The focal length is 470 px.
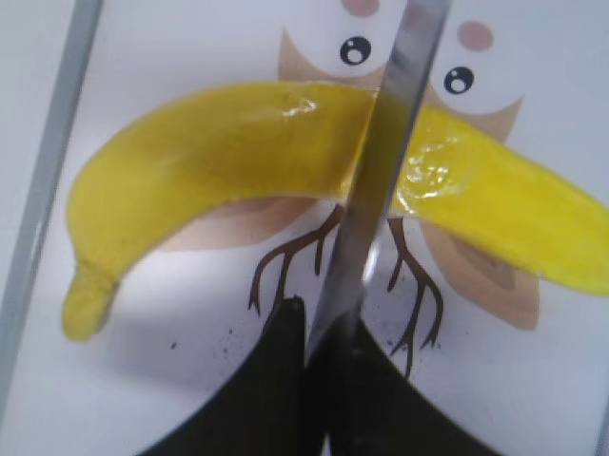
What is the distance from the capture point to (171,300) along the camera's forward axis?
0.16 meters

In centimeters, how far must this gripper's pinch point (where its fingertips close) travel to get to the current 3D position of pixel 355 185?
4.5

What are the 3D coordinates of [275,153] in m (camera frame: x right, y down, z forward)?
(-0.009, -0.017, 0.129)

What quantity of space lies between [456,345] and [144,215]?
11.7 cm

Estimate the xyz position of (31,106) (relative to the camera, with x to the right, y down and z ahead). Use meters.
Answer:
(-0.089, -0.035, 0.152)

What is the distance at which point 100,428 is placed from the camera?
0.508ft

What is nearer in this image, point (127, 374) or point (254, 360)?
point (254, 360)

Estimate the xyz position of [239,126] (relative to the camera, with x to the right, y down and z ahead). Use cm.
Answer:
(-1.8, -2.4, 12.6)

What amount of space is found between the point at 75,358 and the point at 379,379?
114mm

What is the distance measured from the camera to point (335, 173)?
0.13 meters

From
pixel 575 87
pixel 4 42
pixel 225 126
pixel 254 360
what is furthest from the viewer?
pixel 575 87

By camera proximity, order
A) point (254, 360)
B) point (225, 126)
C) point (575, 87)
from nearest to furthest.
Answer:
point (254, 360), point (225, 126), point (575, 87)

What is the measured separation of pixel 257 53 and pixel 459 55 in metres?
0.07

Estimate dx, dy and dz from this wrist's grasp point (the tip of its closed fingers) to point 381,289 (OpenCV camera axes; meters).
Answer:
(0.024, -0.006, 0.045)

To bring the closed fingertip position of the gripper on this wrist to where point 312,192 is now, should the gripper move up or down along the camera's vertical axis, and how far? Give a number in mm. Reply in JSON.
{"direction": "up", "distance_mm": 39}

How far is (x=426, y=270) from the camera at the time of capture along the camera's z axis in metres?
0.17

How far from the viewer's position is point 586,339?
0.584ft

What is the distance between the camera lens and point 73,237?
134mm

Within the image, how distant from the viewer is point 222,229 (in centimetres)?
15.7

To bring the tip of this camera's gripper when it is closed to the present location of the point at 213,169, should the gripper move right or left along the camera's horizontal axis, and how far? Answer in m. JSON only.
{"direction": "left", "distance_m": 0.028}

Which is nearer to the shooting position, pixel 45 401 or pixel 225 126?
pixel 225 126

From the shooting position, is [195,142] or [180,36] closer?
[195,142]

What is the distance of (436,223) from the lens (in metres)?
0.14

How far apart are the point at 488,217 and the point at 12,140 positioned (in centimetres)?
15.2

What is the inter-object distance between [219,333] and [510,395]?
0.358 feet

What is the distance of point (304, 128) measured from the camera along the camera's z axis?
12.7 cm

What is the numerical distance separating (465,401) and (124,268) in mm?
128
